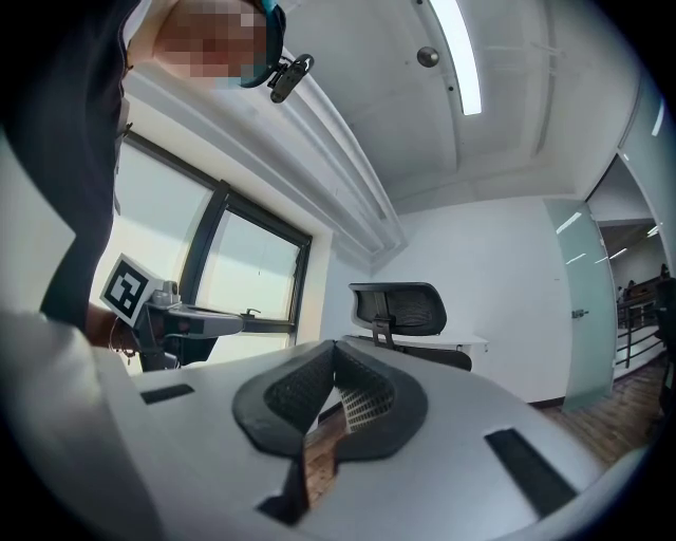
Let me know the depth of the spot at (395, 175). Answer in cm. The spot at (395, 175) sits 234 centimetres from the camera.
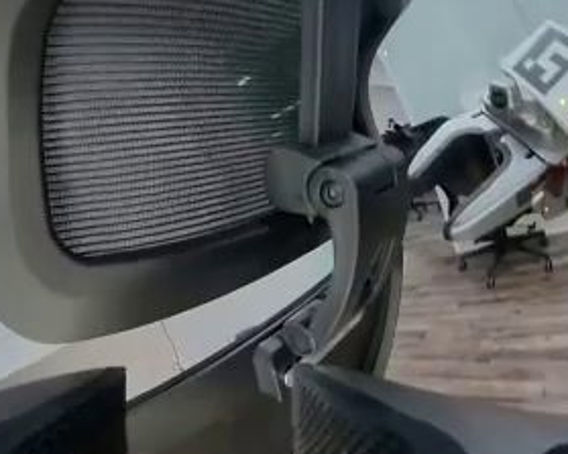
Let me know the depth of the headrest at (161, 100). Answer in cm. The headrest at (161, 100) sits 12 centimetres from the camera.
